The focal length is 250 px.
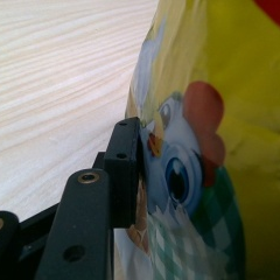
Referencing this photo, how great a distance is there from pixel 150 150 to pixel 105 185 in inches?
0.83

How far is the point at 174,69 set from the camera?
7.6 centimetres

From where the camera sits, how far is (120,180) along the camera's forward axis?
0.09 meters

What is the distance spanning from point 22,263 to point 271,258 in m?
0.06

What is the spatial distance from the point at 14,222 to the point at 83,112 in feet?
0.42

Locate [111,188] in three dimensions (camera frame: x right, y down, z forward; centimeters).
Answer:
(-0.9, 1.6, 8.2)

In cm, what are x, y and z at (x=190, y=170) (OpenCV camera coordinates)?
(1.3, 0.8, 6.6)

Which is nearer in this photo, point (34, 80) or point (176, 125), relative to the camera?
point (176, 125)

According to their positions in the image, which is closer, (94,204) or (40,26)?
(94,204)

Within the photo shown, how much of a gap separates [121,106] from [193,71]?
14.0 centimetres

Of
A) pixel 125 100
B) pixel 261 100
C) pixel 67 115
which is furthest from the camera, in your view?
pixel 125 100

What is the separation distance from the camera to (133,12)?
1.031ft

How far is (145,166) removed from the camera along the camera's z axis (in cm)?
9.5

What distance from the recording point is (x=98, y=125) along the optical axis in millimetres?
184

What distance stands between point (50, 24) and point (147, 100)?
203 mm

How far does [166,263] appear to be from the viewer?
0.08 meters

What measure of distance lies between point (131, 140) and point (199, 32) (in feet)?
0.16

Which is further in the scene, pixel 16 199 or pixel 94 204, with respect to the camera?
pixel 16 199

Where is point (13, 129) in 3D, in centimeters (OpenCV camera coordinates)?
(-8.0, -0.7, 16.6)

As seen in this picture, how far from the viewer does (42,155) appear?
158mm

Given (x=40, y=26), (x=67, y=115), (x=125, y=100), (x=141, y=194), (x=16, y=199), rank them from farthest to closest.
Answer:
(x=40, y=26) → (x=125, y=100) → (x=67, y=115) → (x=16, y=199) → (x=141, y=194)

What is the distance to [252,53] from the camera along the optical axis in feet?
0.17

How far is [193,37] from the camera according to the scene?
0.216ft
